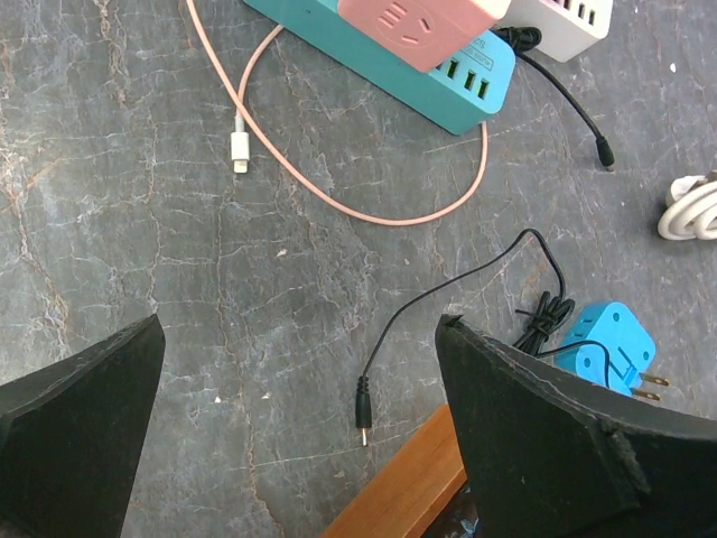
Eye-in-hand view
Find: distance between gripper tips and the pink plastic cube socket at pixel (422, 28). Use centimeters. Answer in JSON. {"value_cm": 15.9}
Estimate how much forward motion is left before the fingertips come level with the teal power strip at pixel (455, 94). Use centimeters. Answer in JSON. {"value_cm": 16.0}
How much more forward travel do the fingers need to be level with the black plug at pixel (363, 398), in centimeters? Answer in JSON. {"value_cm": 2.7}
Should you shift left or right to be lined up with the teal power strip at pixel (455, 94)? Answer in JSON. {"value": "right"}
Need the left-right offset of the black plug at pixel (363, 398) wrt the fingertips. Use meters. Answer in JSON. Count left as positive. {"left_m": -0.033}
